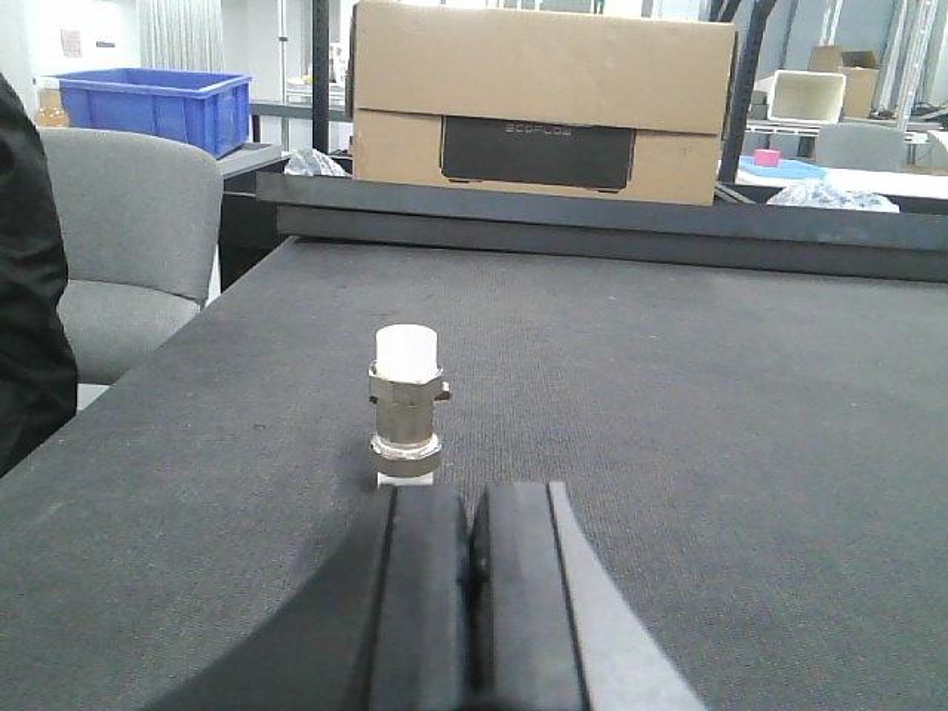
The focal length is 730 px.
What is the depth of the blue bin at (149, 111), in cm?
156.1
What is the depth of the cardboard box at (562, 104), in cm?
91.0
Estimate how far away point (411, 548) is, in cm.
8.7
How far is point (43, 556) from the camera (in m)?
0.35
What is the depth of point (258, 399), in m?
0.51
